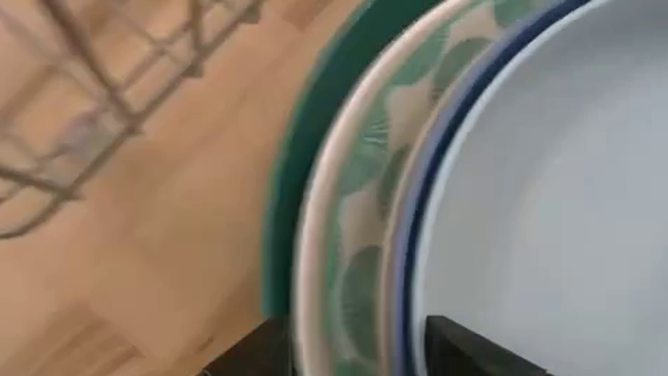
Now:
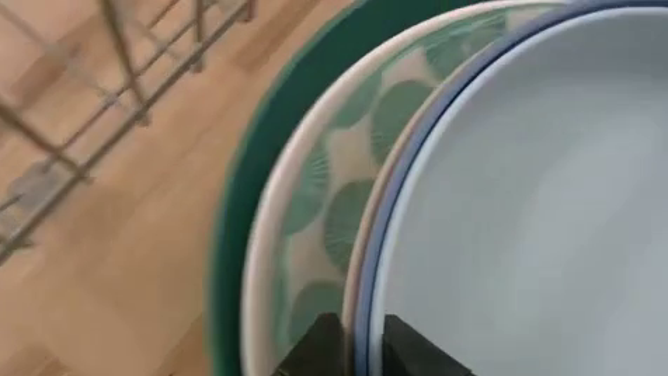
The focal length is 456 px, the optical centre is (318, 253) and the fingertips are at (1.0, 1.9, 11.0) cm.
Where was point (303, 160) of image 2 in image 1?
[367, 120]
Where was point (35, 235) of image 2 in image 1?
[82, 188]
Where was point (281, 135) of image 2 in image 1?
[344, 92]
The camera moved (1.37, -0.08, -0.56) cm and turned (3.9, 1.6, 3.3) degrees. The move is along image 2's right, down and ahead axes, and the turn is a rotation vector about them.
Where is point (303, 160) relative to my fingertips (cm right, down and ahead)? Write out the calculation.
Match in image 1: (367, 120)
Lens distortion: small
Corrected for the turn = (367, 120) rotated by (-3.9, -1.6, -3.3) degrees = (347, 151)
Shift in x = 347 - 303 = 44 px
Pixels from centre = 347 - 318 = 29 px
Depth = (focal length · move right - pixels from centre · move ahead) / shift = (456 · 1.37 - 29 · (-0.56)) / 44 = (624.72 - (-16.24)) / 44 = 640.96 / 44 = 14.6 cm
Right of the camera = (x - centre x) · depth / focal length = (303 - 318) · 14.6 / 456 = -0.5 cm
Down from the camera = (y - centre y) · depth / focal length = (160 - 253) · 14.6 / 456 = -3.0 cm
From the fingertips = (right, down, depth) - fingertips = (-0.5, -3.0, 14.6) - (1.0, 1.9, 11.0) = (-1.5, -4.9, 3.6) cm
If I closed now, would that point be between the fingertips? no
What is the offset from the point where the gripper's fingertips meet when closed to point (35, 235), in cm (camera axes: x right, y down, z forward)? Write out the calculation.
Match in image 1: (82, 188)
Lens distortion: small
Corrected for the turn = (82, 188) rotated by (-3.9, -1.6, -3.3) degrees = (65, 233)
Shift in x = 65 - 35 = 30 px
Pixels from centre = 65 - 318 = -253 px
Depth = (focal length · move right - pixels from centre · move ahead) / shift = (456 · 1.37 - (-253) · (-0.56)) / 30 = (624.72 - 141.68) / 30 = 483.04 / 30 = 16.1 cm
Right of the camera = (x - centre x) · depth / focal length = (35 - 318) · 16.1 / 456 = -10.0 cm
Down from the camera = (y - centre y) · depth / focal length = (235 - 253) · 16.1 / 456 = -0.6 cm
From the fingertips = (right, down, depth) - fingertips = (-10.0, -0.6, 16.1) - (1.0, 1.9, 11.0) = (-11.0, -2.5, 5.1) cm
If I closed now, would that point be between the fingertips? no
